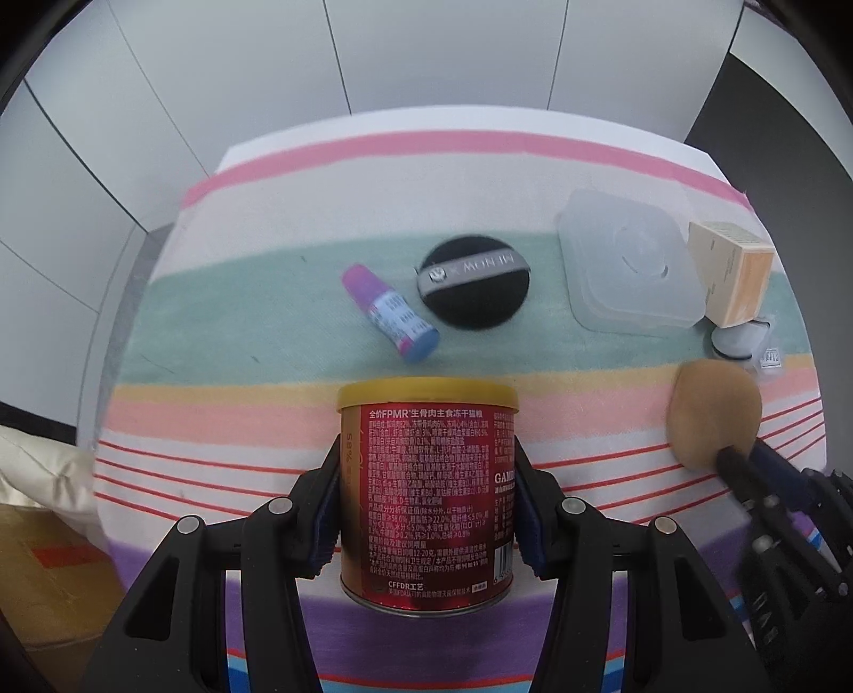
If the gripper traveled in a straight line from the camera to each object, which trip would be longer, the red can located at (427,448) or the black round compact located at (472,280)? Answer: The black round compact
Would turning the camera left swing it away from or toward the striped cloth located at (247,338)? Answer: Toward
